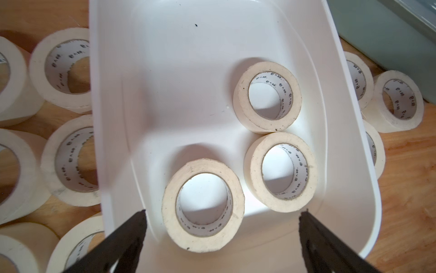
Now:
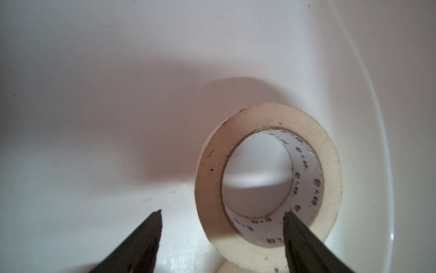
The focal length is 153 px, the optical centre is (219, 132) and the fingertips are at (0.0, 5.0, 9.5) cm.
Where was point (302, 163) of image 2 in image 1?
[283, 91]
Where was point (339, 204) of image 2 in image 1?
[301, 102]
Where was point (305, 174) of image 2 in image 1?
[285, 96]
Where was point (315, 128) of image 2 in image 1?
[285, 70]
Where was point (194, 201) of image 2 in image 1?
[234, 113]
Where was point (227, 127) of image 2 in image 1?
[248, 73]
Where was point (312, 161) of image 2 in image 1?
[286, 86]
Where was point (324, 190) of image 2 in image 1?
[293, 96]
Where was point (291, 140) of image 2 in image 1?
[276, 79]
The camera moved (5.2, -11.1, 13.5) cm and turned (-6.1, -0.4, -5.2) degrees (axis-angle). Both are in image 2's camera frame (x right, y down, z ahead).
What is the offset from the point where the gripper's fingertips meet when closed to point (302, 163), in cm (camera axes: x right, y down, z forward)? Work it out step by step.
In image 1: (283, 91)
Lens distortion: small, but non-square pixels can throw off triangulation
Depth ≈ 13.3 cm
Right of the camera ≈ 7.2 cm
Down from the camera ≈ 2.5 cm
Offset = (right, down, depth) − fingertips = (7.2, 2.5, 13.3) − (0.0, 5.0, 9.5) = (7.2, -2.5, 3.8) cm
Would the fingertips close on that exact spot? no
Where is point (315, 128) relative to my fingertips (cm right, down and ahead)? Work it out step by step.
In image 1: (285, 70)
Lens distortion: small, but non-square pixels can throw off triangulation
Depth ≈ 11.4 cm
Right of the camera = (x − centre x) × depth / focal length = (315 − 219) × 11.4 / 153 = 7.2 cm
Down from the camera = (y − centre y) × depth / focal length = (128 − 132) × 11.4 / 153 = -0.3 cm
Offset = (right, down, depth) − fingertips = (7.2, -0.3, 11.4) − (0.0, 5.0, 9.5) = (7.2, -5.3, 1.9) cm
Would the fingertips close on that exact spot? no
